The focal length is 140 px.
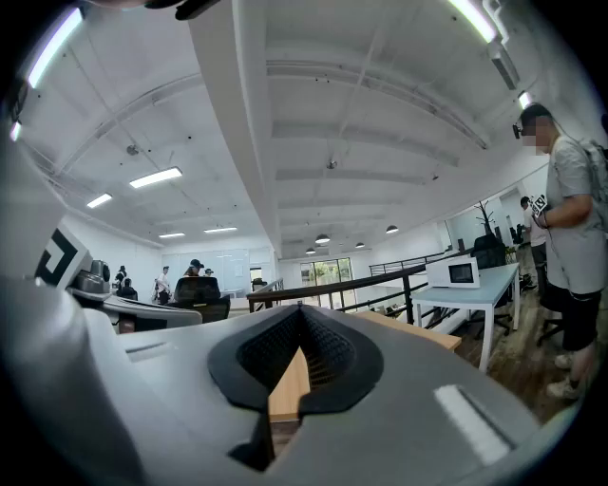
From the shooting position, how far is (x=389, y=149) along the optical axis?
2910 mm

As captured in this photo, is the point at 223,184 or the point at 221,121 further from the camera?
the point at 223,184

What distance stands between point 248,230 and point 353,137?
4990 mm

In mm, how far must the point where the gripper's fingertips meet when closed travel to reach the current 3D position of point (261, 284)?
3746

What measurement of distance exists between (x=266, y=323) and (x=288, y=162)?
369.2 cm

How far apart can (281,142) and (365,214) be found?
16.132 feet

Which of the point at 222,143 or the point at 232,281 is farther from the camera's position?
the point at 232,281

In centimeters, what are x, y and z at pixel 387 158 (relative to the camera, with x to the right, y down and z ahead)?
(220.3, -213.4, 320.8)

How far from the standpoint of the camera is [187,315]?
0.371ft

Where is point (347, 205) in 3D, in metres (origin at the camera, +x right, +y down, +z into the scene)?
(1.693, -1.291, 5.426)

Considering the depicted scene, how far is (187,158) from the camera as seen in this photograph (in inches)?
94.54

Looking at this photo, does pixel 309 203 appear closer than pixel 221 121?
No

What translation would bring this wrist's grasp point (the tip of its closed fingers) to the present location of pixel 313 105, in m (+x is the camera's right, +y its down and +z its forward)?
(0.158, -2.279, 1.791)

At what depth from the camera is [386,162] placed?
3391mm

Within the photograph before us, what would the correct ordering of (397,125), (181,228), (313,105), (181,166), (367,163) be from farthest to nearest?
(181,228) > (367,163) > (181,166) > (397,125) > (313,105)

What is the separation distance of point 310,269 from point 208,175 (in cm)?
599.7

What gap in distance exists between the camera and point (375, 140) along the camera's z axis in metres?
2.57

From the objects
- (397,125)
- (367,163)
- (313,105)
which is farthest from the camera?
(367,163)

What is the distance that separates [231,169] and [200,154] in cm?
82.1

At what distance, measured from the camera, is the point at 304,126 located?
2.32 metres

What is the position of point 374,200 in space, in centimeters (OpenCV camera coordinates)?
(284.5, -151.5, 534.0)

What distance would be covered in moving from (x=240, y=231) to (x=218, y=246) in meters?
1.11

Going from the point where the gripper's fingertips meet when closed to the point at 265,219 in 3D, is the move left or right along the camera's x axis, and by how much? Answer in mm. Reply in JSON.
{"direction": "left", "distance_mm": 740}

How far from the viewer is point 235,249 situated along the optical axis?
18.080 feet

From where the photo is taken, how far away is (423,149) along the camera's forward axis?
2.75 m

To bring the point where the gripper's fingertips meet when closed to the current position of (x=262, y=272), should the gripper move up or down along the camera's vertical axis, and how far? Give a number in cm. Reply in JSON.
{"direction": "down", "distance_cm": 133.1}

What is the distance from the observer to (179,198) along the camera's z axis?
3667 mm
